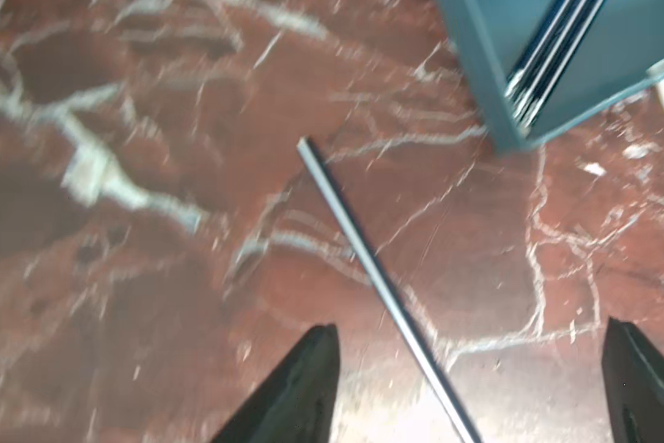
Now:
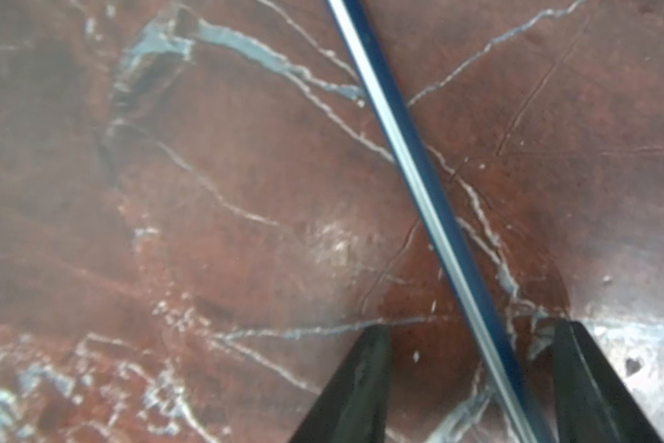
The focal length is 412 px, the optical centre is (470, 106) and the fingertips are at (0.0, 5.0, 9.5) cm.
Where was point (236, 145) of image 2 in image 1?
[292, 290]
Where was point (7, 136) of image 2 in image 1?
[166, 310]
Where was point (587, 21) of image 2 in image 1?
[449, 202]
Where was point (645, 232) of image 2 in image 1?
[490, 294]
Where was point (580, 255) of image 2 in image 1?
[462, 311]
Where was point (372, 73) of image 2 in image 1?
[358, 243]
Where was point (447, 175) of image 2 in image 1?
[397, 285]
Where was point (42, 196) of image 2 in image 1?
[185, 339]
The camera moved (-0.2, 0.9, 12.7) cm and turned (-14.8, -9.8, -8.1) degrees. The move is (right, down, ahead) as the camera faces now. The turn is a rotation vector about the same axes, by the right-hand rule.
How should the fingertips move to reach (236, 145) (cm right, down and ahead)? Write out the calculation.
In image 1: (292, 290)
Lens distortion: small
With the camera's turn undone = (292, 290) rotated by (14.8, 9.8, 8.1) degrees = (366, 148)
Shift in x = 366 - 236 = 130 px
Pixels from centre = 366 - 470 = -104 px
Depth = (focal length · move right - pixels from centre · move ahead) / shift = (412 · (-0.2) - (-104) · 12.7) / 130 = (-82.4 - (-1320.8)) / 130 = 1238.4 / 130 = 9.5 cm
Right of the camera = (x - centre x) · depth / focal length = (236 - 470) · 9.5 / 412 = -5.4 cm
Down from the camera = (y - centre y) · depth / focal length = (145 - 106) · 9.5 / 412 = 0.9 cm
From the fingertips = (right, down, depth) - fingertips = (-5.4, 0.9, 9.5) - (0.0, 5.0, 9.5) = (-5.4, -4.1, 0.0) cm
Between the fingers? no
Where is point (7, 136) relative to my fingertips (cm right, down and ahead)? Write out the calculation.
In image 1: (166, 310)
Lens distortion: small
With the camera's turn undone = (166, 310) rotated by (14.8, 9.8, 8.1) degrees = (266, 145)
Shift in x = 266 - 7 = 259 px
Pixels from centre = 266 - 470 = -204 px
Depth = (focal length · move right - pixels from centre · move ahead) / shift = (412 · (-0.2) - (-204) · 12.7) / 259 = (-82.4 - (-2590.8)) / 259 = 2508.4 / 259 = 9.7 cm
Right of the camera = (x - centre x) · depth / focal length = (7 - 470) · 9.7 / 412 = -10.9 cm
Down from the camera = (y - centre y) · depth / focal length = (136 - 106) · 9.7 / 412 = 0.7 cm
From the fingertips = (right, down, depth) - fingertips = (-10.9, 0.7, 9.7) - (0.0, 5.0, 9.5) = (-10.9, -4.3, 0.2) cm
Between the fingers? no
